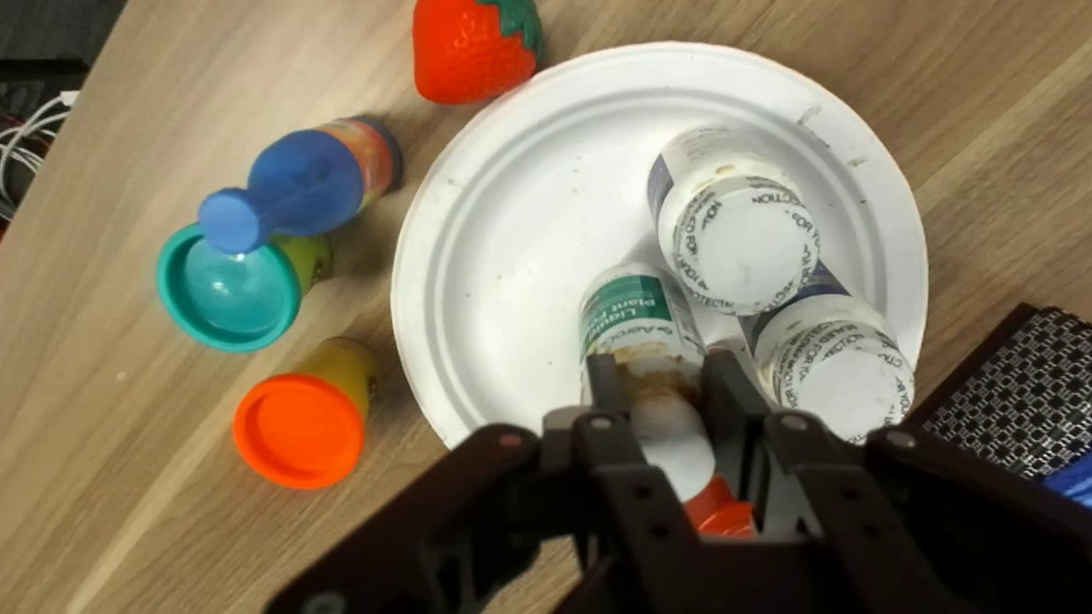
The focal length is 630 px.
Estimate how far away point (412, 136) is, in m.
0.257
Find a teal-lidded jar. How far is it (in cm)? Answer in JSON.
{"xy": [229, 293], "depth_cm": 23.5}
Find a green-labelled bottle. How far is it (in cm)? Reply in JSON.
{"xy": [630, 300], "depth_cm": 20.2}
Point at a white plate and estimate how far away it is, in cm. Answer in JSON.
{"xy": [508, 273], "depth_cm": 27.6}
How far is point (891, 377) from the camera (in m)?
0.191
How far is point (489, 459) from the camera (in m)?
0.113
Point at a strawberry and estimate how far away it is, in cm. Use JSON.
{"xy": [471, 51], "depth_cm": 20.4}
